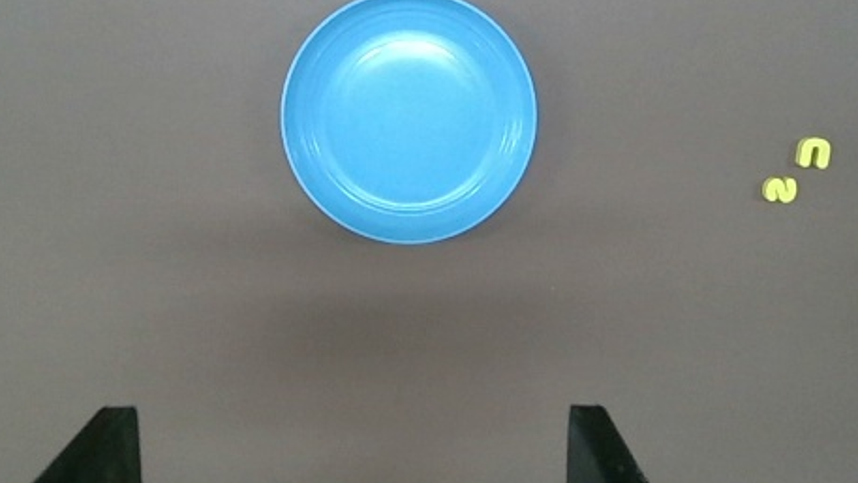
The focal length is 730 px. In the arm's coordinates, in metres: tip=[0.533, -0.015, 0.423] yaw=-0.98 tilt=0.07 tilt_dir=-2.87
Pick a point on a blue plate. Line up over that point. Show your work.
Blue plate: at (410, 115)
Where the gripper would land: (401, 141)
Gap right in the picture: about 0.008 m
Gap up in the picture: about 0.020 m
Picture right, in the arm's axes = (cos(yaw), sin(yaw)) = (cos(-0.98), sin(-0.98)) = (0.557, -0.830)
Picture up, in the arm's axes = (-sin(yaw), cos(yaw)) = (0.830, 0.557)
Move = gap right * picture right + gap up * picture up = 0.008 * (0.557, -0.830) + 0.020 * (0.830, 0.557) = (0.021, 0.005) m
Goal = tip + move = (0.533, -0.015) + (0.021, 0.005) = (0.554, -0.010) m
Length of the move = sqrt(0.021^2 + 0.005^2) = 0.022 m
Lined up to begin with (within 0.02 m)? 0.022 >= 0.02, so no
